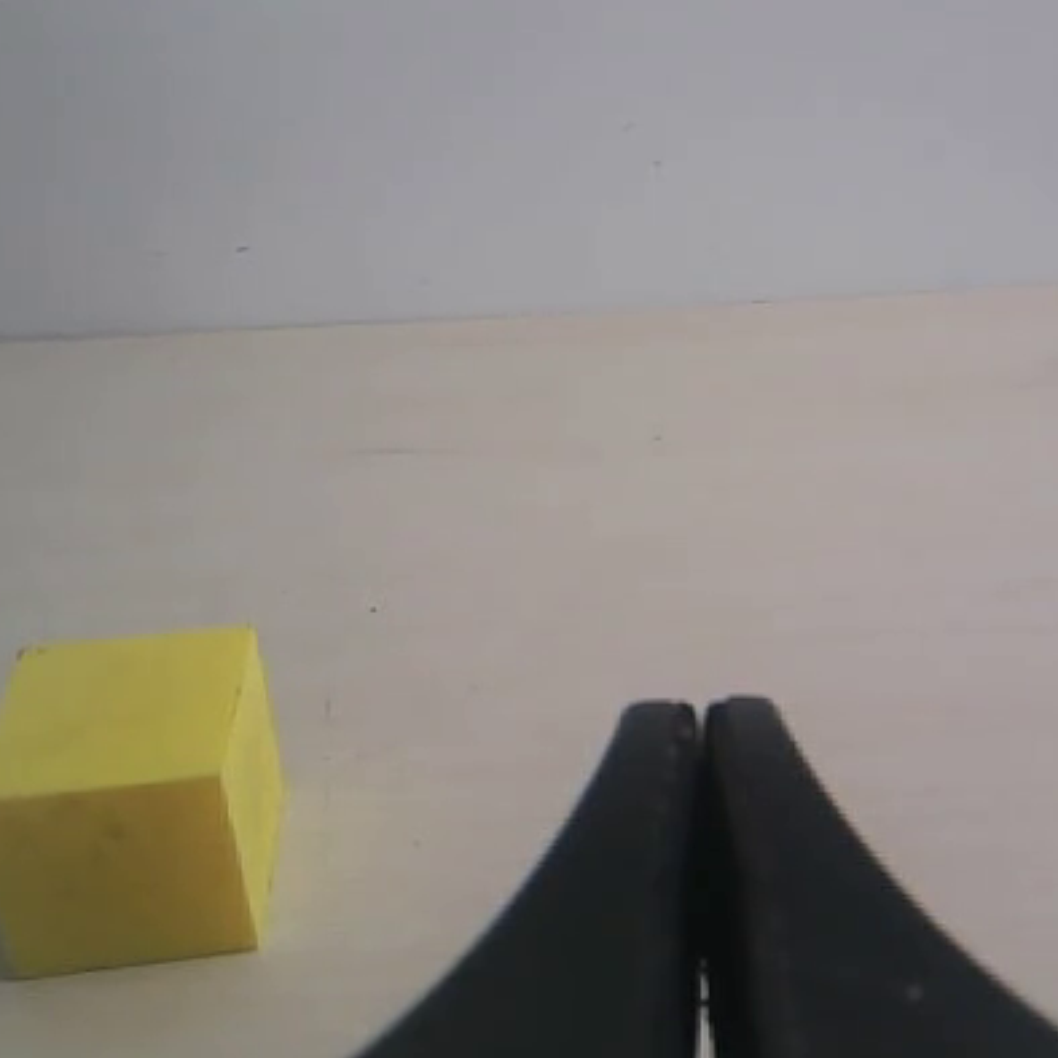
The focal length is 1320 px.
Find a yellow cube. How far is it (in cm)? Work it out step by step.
Location: (127, 796)
Edges: (104, 640), (138, 963)
Size in the image = √((138 − 104)² + (963 − 640)²) = 325 px
True size ≈ 7.8 cm
Depth = focal length × true size ÷ size in the image = 1320 × 7.8 ÷ 325 = 31.7 cm
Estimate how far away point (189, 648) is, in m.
0.337
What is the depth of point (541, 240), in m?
0.656
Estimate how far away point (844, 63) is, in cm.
63.3
